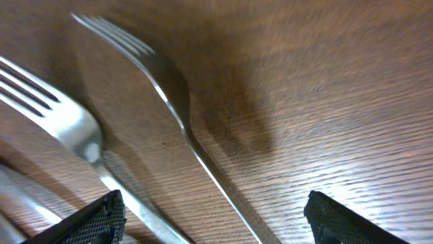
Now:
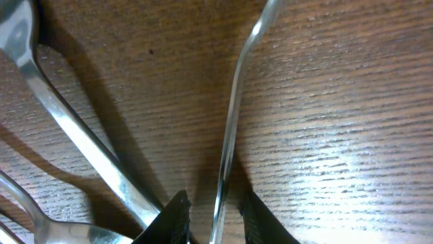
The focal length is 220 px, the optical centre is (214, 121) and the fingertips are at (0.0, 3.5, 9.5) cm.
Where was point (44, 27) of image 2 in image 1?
[104, 137]
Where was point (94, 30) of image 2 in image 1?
[128, 133]
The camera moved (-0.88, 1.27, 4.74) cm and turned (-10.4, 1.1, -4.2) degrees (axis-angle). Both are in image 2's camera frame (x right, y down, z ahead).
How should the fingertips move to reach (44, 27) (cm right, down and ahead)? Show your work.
Match in image 1: (104, 137)
Lens distortion: small
Corrected for the turn = (104, 137) rotated by (10.4, -1.1, 4.2) degrees = (98, 89)
Shift in y = 89 - 27 = 62 px
Pixels from centre = 89 - 121 = -32 px
Depth = (focal length * move down - pixels from centre * move ahead) / shift = (220 * 1.27 - (-32) * 4.74) / 62 = (279.4 - (-151.68)) / 62 = 431.08 / 62 = 7.0 cm
Right of the camera = (x - centre x) * depth / focal length = (44 - 214) * 7.0 / 220 = -5.4 cm
Down from the camera = (y - centre y) * depth / focal length = (27 - 121) * 7.0 / 220 = -3.0 cm
Offset = (right, down, depth) - fingertips = (-5.4, -3.0, 7.0) - (0.0, 3.5, 9.5) = (-5.4, -6.5, -2.5) cm
Would closing now pinch that exact spot? no
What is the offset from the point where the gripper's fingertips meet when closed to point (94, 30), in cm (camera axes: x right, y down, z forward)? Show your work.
Match in image 1: (128, 133)
Lens distortion: small
Corrected for the turn = (128, 133) rotated by (10.4, -1.1, 4.2) degrees = (123, 86)
Shift in y = 86 - 30 = 56 px
Pixels from centre = 86 - 121 = -35 px
Depth = (focal length * move down - pixels from centre * move ahead) / shift = (220 * 1.27 - (-35) * 4.74) / 56 = (279.4 - (-165.9)) / 56 = 445.3 / 56 = 8.0 cm
Right of the camera = (x - centre x) * depth / focal length = (94 - 214) * 8.0 / 220 = -4.4 cm
Down from the camera = (y - centre y) * depth / focal length = (30 - 121) * 8.0 / 220 = -3.3 cm
Offset = (right, down, depth) - fingertips = (-4.4, -3.3, 8.0) - (0.0, 3.5, 9.5) = (-4.4, -6.8, -1.5) cm
Would closing now pinch that exact spot? no
